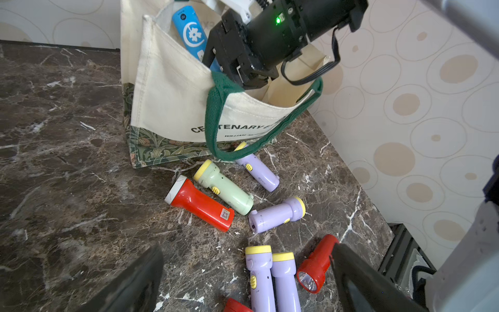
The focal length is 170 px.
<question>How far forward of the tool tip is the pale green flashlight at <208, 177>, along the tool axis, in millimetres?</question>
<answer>Close to 201 millimetres.</answer>
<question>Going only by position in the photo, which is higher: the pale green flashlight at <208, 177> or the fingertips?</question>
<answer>The pale green flashlight at <208, 177> is higher in the photo.</answer>
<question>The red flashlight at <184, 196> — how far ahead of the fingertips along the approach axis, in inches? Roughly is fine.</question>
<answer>Roughly 6 inches ahead of the tips.</answer>
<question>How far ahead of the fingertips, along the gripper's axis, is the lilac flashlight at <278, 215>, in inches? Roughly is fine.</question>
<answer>About 8 inches along the axis.</answer>
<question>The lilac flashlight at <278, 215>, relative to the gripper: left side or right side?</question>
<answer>Should be right.</answer>
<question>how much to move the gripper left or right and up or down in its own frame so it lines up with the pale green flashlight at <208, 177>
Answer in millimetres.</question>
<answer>Go 68 millimetres left and 85 millimetres down.</answer>
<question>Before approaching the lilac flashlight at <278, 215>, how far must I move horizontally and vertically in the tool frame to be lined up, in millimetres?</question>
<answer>It's 61 millimetres right and 163 millimetres down in the gripper's frame.</answer>
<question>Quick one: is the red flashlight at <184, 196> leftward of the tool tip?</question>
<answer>yes</answer>
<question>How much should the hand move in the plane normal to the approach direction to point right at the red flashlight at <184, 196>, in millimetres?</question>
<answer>To center the red flashlight at <184, 196> on the tool axis, the gripper moves 100 millimetres left and 94 millimetres down.</answer>
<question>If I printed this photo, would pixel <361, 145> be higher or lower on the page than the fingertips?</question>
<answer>Pixel <361, 145> is higher in the photo.</answer>
